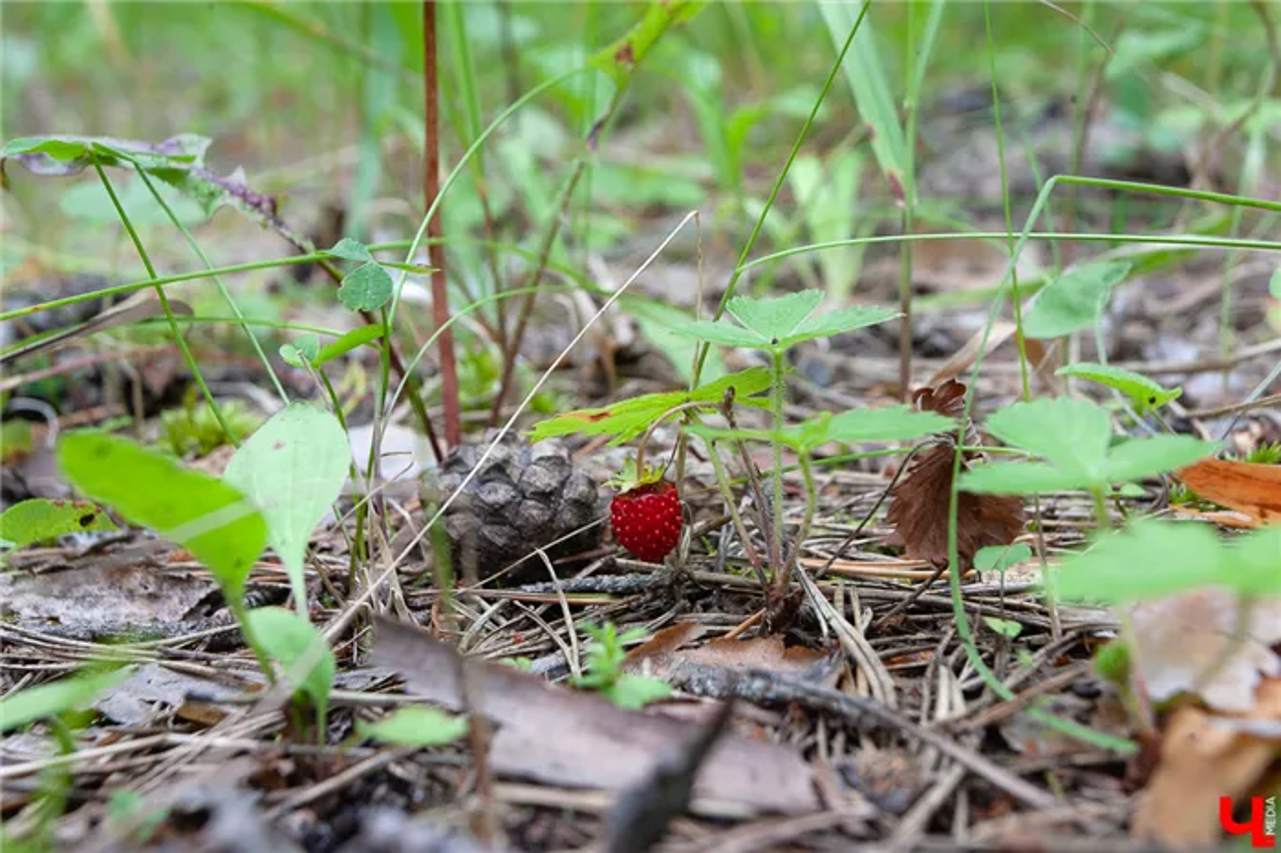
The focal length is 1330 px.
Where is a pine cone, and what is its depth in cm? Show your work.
Location: (513, 504)
Edge pixels: (425, 506), (597, 504)
Size in pixels = sqrt((597 - 425)^2 + (506 - 504)^2) = 172 px
Actual size: about 3.7 cm
Distance = focal length * actual size / size in pixels = 1330 * 3.7 / 172 = 28.6 cm
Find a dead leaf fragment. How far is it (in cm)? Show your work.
Location: (590, 733)
Edge pixels: (374, 659), (817, 806)
Size in pixels = sqrt((817 - 374)^2 + (806 - 659)^2) = 467 px
Actual size: about 7.2 cm
Distance = focal length * actual size / size in pixels = 1330 * 7.2 / 467 = 20.5 cm
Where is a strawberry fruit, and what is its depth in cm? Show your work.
Location: (646, 518)
Edge pixels: (646, 480), (648, 561)
Size in pixels = sqrt((648 - 646)^2 + (561 - 480)^2) = 81 px
Actual size: about 1.6 cm
Distance = focal length * actual size / size in pixels = 1330 * 1.6 / 81 = 26.3 cm
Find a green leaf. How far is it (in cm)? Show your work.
Location: (648, 409)
Edge pixels: (529, 438), (769, 379)
Size in pixels = sqrt((769 - 529)^2 + (438 - 379)^2) = 247 px
Actual size: about 4.7 cm
Distance = focal length * actual size / size in pixels = 1330 * 4.7 / 247 = 25.3 cm
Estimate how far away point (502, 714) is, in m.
0.211
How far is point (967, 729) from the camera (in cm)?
21.4
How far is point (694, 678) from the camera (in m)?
0.232
